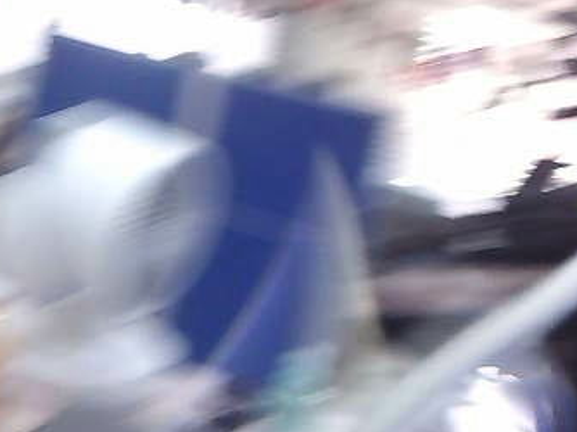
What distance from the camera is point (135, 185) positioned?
72.6cm

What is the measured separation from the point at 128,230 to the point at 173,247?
0.268 feet

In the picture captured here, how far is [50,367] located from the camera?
74.0 cm

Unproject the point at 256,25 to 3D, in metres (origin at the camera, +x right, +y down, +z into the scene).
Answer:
(-0.168, -0.986, 4.100)

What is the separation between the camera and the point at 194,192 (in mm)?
836

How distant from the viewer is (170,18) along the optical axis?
4037 millimetres

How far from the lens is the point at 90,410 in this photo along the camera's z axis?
28.47 inches

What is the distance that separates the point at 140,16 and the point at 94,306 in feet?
11.324

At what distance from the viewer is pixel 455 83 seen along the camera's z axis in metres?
3.970

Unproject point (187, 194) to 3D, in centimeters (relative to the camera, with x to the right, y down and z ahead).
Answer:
(-10.7, -2.3, 82.6)

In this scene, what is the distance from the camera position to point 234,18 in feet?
13.392

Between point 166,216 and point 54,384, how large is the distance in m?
0.203

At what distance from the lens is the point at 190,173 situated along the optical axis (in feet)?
2.697

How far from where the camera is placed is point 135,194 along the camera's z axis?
73.0 cm

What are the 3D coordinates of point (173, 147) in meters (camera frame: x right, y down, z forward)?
(-0.116, -0.069, 0.787)
